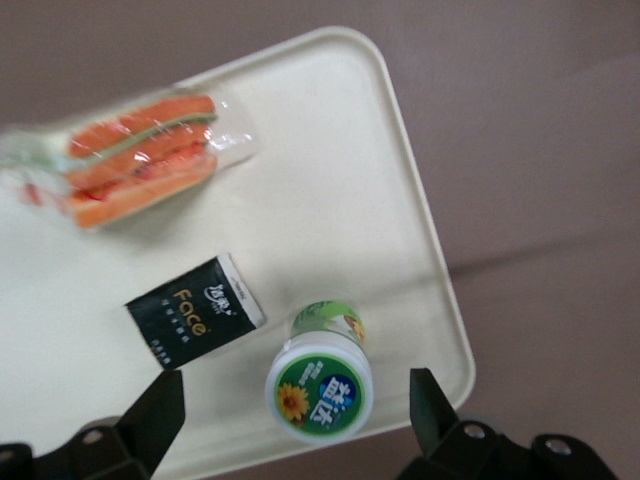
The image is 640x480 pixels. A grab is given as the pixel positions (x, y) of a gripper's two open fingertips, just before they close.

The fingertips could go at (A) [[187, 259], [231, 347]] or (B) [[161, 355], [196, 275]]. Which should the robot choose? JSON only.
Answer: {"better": "A", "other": "finger_hits_object"}

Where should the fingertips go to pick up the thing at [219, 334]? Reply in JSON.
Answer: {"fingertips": [[183, 257], [222, 354]]}

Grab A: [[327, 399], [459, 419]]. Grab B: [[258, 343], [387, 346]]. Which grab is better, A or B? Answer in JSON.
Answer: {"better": "B", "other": "finger_hits_object"}

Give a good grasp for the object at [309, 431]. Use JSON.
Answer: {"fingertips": [[256, 358], [388, 380]]}

